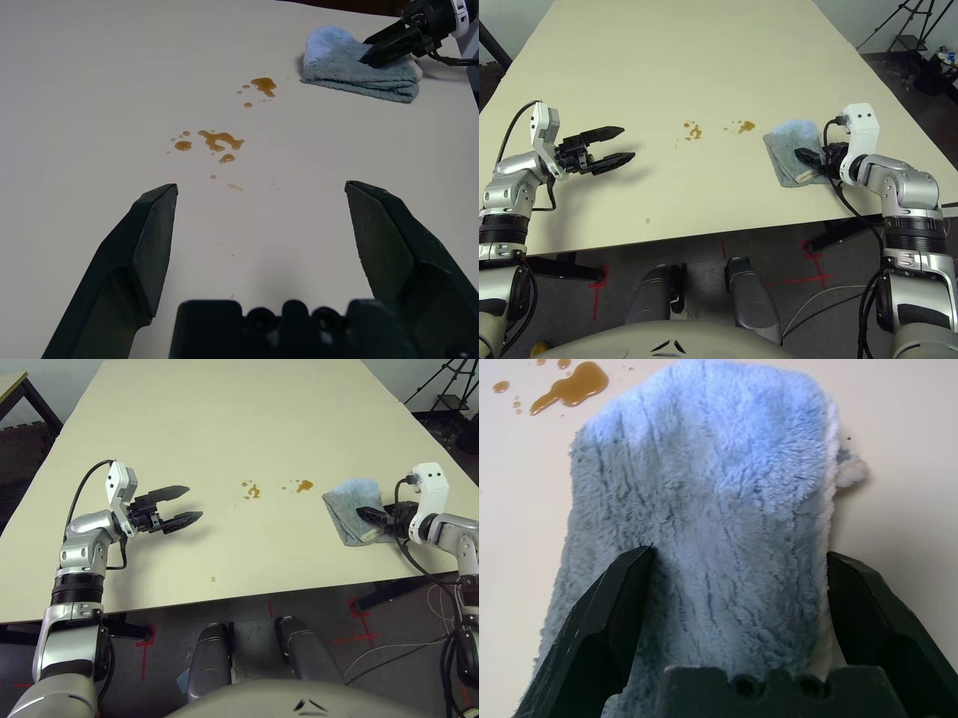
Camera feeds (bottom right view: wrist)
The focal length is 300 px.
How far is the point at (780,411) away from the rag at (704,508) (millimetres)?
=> Around 50 mm.
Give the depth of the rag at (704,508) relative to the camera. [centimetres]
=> 12.0 cm, roughly.
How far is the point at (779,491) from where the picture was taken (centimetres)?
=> Roughly 11.3 cm.
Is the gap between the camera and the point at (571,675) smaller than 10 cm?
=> yep
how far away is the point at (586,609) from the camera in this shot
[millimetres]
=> 82 mm or so.
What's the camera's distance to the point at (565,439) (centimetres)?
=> Roughly 17.1 cm from the viewpoint.
